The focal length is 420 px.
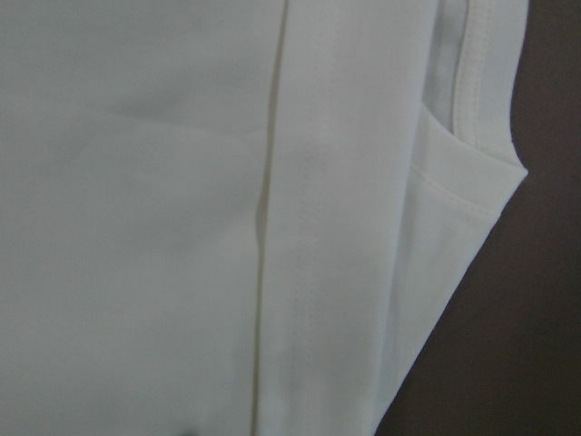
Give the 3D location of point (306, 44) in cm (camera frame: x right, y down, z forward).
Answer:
(0.5, -6.4, 15.6)

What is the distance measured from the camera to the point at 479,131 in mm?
177

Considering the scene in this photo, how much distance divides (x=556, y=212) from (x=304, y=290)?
0.405ft

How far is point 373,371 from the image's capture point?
0.173m

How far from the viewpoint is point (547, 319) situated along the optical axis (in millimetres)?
195

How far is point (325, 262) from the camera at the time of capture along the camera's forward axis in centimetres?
16.5

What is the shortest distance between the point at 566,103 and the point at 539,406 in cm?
14.2

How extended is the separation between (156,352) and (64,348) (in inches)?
1.18

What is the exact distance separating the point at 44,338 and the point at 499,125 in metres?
0.193

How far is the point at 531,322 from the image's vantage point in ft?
0.634

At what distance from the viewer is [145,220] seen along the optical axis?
14.7 centimetres

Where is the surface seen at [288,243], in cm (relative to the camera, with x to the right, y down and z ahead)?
(-0.1, 1.0, 16.0)

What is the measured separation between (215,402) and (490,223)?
0.443 feet

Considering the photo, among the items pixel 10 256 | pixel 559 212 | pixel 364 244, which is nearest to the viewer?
pixel 10 256

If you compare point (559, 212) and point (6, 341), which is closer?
point (6, 341)

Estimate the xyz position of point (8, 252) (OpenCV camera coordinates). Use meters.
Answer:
(-0.093, 0.012, 0.137)

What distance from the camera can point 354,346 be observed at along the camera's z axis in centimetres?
17.0

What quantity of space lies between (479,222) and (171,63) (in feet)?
0.457

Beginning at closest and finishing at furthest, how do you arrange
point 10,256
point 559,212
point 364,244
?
1. point 10,256
2. point 364,244
3. point 559,212

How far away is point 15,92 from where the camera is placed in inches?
5.28

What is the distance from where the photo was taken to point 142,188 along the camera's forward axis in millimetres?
146

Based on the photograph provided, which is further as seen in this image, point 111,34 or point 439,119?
point 439,119

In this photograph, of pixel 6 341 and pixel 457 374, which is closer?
pixel 6 341
